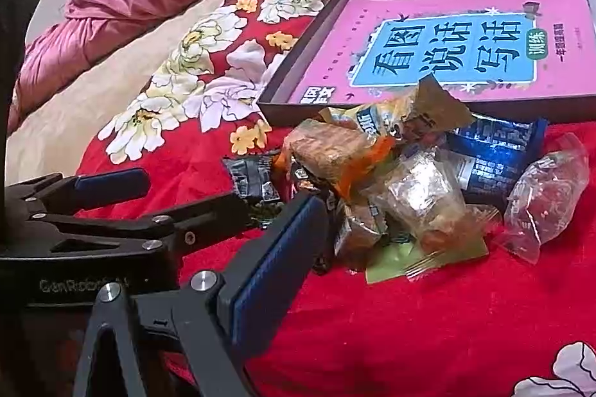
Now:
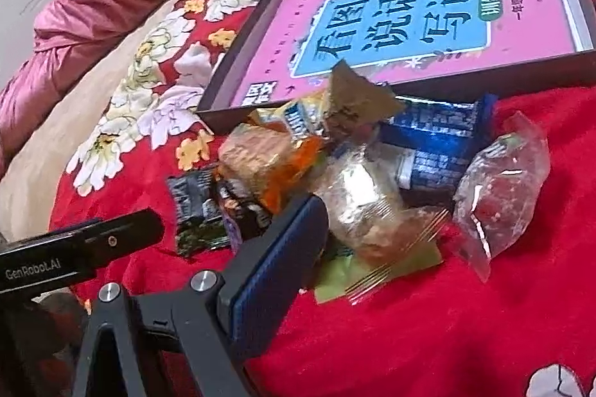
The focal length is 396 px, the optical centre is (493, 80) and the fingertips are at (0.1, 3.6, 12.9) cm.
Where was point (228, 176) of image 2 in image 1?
[297, 162]
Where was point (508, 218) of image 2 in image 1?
[554, 216]
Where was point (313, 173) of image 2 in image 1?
[379, 169]
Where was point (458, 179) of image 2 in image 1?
[512, 183]
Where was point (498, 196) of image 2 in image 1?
[548, 198]
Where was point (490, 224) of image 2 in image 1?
[539, 220]
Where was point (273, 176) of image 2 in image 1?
[349, 166]
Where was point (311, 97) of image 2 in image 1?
[385, 104]
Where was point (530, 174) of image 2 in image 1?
[573, 183]
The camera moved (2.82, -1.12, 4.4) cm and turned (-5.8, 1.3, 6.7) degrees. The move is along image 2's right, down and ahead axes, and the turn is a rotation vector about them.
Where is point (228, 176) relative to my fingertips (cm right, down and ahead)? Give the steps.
Same point in image 1: (297, 162)
Lens distortion: too large to triangulate
Depth ≈ 20.0 cm
Right of the camera ≈ -16.4 cm
Down from the camera ≈ 5.9 cm
Offset = (right, down, depth) - fingertips = (-16.4, 5.9, 20.0) - (0.1, 3.6, 12.9) = (-16.5, 2.3, 7.1) cm
Between the fingers? no
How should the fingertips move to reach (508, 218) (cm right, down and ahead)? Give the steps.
Same point in image 1: (554, 216)
Lens distortion: small
Without the rotation = (554, 216) rotated by (5.8, -1.3, -6.7) degrees = (556, 165)
Parallax in y = 165 - 218 = -53 px
Pixels from centre = 165 - 80 = 85 px
Depth = (focal length × move down - pixels from centre × move ahead) / parallax = (396 × (-1.12) - 85 × 4.4) / (-53) = (-443.52 - 374) / (-53) = -817.52 / (-53) = 15.4 cm
Right of the camera ≈ 0.6 cm
Down from the camera ≈ 5.6 cm
Offset = (right, down, depth) - fingertips = (0.6, 5.6, 15.4) - (0.1, 3.6, 12.9) = (0.5, 2.0, 2.5) cm
Between the fingers? no
